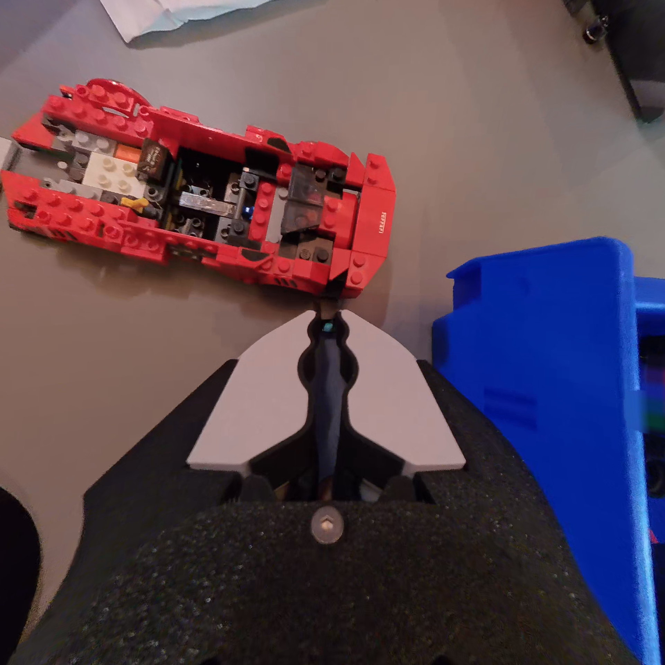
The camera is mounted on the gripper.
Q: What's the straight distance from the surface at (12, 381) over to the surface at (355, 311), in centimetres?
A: approx. 16.0 cm
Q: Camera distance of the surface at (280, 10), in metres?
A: approx. 0.162 m
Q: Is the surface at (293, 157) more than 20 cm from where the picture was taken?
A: no
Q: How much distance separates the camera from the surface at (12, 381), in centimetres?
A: approx. 12.3 cm
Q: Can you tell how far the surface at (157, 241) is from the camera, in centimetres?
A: approx. 11.9 cm
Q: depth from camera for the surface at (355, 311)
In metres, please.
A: approx. 0.154 m
